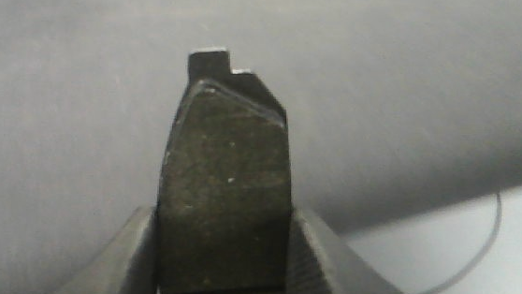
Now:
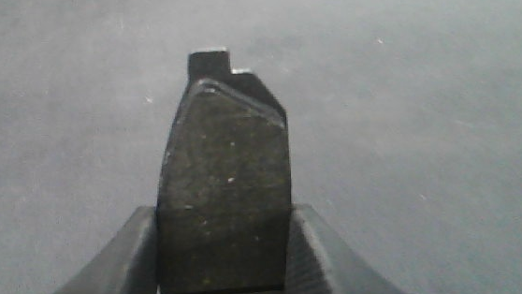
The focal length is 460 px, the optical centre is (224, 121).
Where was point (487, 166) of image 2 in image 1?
[336, 19]
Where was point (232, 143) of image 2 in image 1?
moved
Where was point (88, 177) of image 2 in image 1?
[69, 37]
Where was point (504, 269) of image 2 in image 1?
[328, 65]
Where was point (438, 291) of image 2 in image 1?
[285, 77]
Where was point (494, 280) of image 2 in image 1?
[320, 71]
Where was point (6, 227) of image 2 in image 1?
[13, 63]
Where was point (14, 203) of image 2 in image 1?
[19, 52]
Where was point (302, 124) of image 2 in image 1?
[221, 4]
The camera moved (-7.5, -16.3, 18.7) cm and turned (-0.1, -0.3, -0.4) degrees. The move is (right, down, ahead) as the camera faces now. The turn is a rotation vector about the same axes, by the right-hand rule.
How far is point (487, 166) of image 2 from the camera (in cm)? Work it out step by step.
In image 1: (336, 19)
Lens distortion: small
With the camera's turn undone = (336, 19) rotated by (0.1, 0.3, 0.4) degrees = (339, 19)
Disparity in x = 339 - 487 = -148 px
Pixels from centre = 339 - 224 = 115 px
Depth = (focal length × move right - pixels from centre × move ahead) / disparity = (460 × (-7.5) - 115 × 18.7) / (-148) = (-3450 - 2150.5) / (-148) = -5600.5 / (-148) = 37.8 cm
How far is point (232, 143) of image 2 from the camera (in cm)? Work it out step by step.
In image 1: it moved, so can't triangulate
Estimated depth ≈ 12.1 cm
